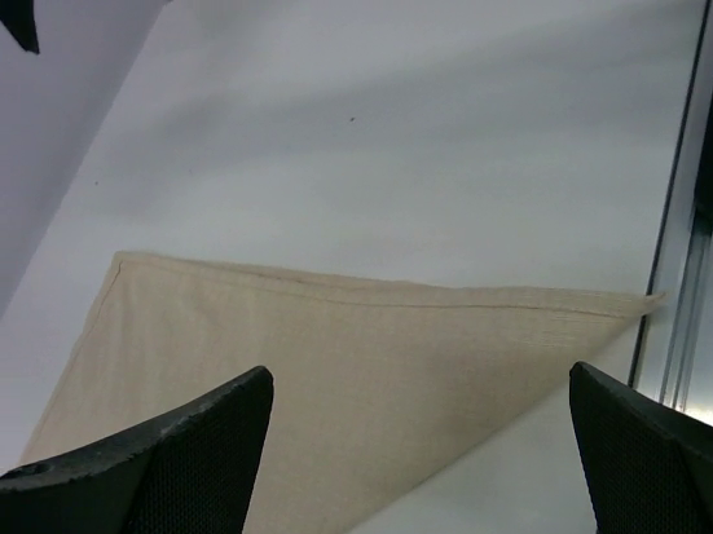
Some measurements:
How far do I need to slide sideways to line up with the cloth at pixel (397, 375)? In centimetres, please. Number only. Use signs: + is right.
-1.0
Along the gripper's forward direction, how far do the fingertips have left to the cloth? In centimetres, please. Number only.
6.4
